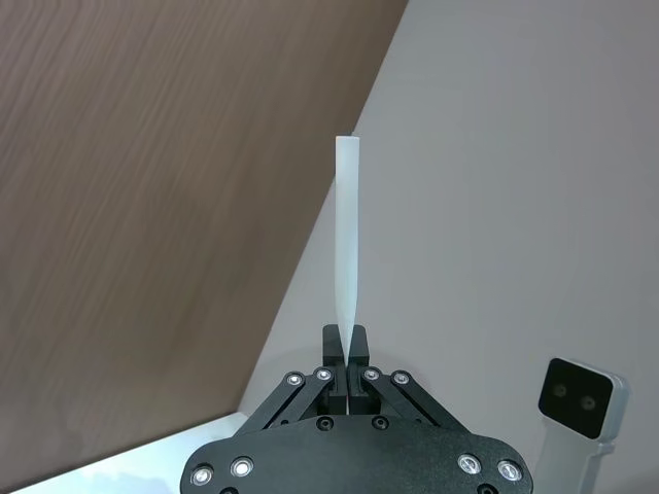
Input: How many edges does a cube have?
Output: twelve edges
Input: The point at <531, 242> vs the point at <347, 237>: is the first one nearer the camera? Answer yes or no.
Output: No.
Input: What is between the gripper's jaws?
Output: a thin white strip
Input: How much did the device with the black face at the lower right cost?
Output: The photo doesn't show its price, so I can't tell.
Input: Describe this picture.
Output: A black robotic gripper holds a thin white strip upright in front of a plain grey surface and a brown wood-grain panel, with a pale device with a black face at the lower right.
